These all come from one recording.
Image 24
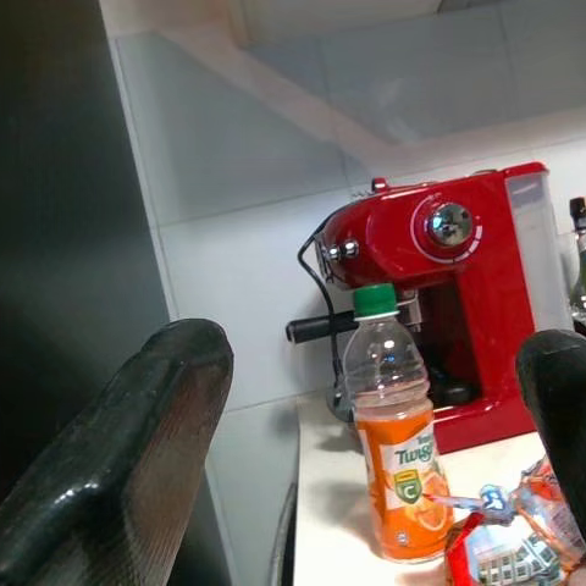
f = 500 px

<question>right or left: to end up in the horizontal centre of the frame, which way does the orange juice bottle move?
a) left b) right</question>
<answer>a</answer>
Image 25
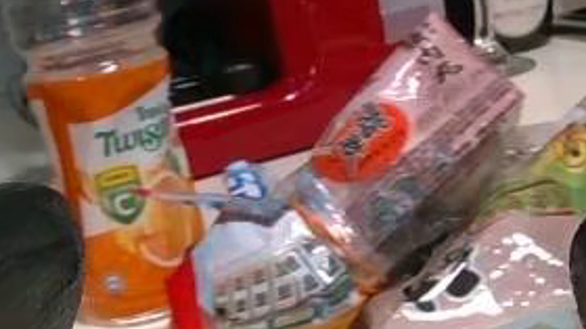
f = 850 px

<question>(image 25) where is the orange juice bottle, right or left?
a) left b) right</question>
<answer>a</answer>
